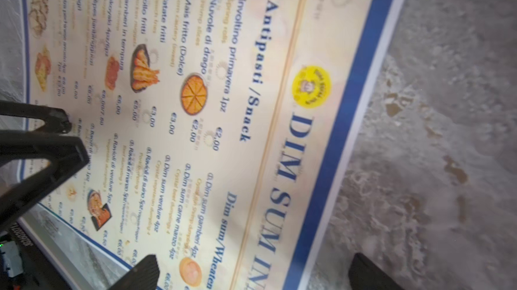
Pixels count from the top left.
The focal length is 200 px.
Q: Should the end effector go left or right so it's aligned with the pale menu?
Options: left | right
A: left
Q: In the approach direction, what's the distance between the fingertips and the pale menu?
Options: 6 cm | 12 cm | 3 cm | 2 cm
A: 6 cm
Q: In the robot's wrist image, does the tool tip move up or down to aim at the pale menu?
Options: up | down
A: up
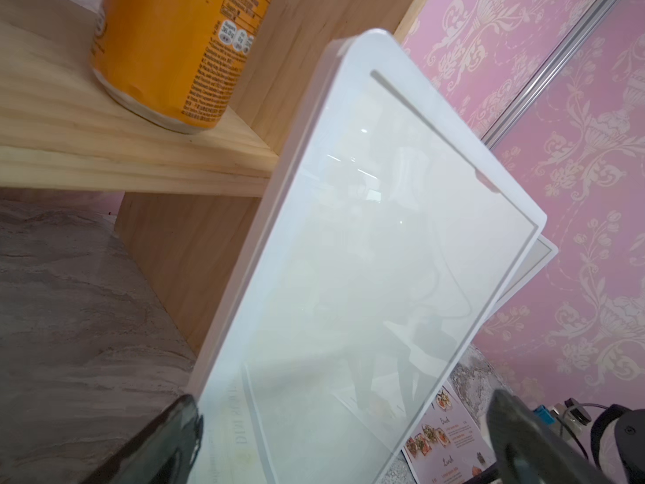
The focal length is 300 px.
Q: Should the end effector go left or right so it's aligned with the glossy orange can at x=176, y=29?
Options: left | right
A: left
Q: In the approach direction, what's the distance between the fingertips and the glossy orange can?
Options: 5 cm | 9 cm
A: 9 cm
Q: In the robot's wrist image, does the tool tip move up or down to aim at the glossy orange can?
Options: down | up
A: up
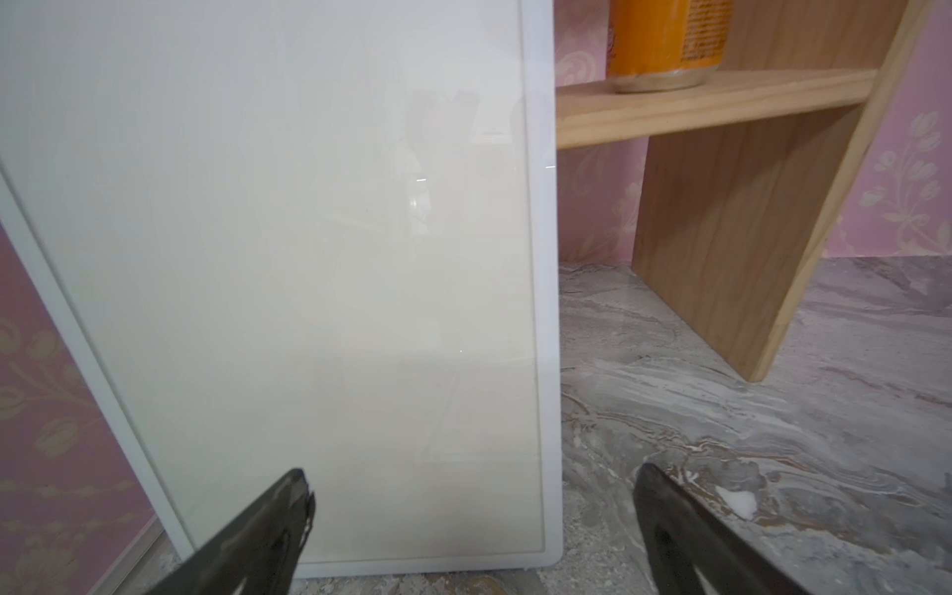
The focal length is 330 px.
Q: Should the end effector go left or right so it's aligned with the glossy orange can?
Options: right | left
A: right
Q: In the approach direction, what's the distance between the fingertips and the glossy orange can?
Options: 32 cm | 4 cm | 8 cm | 15 cm
A: 15 cm
Q: In the robot's wrist image, does the tool tip move up or down to aim at the glossy orange can?
Options: up | down
A: up
